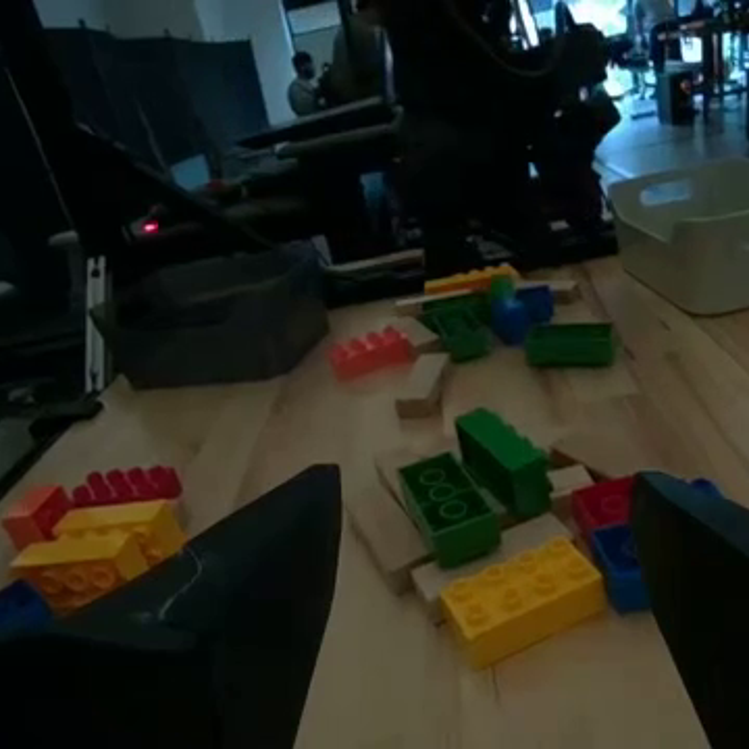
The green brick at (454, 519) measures 3.4 cm across.
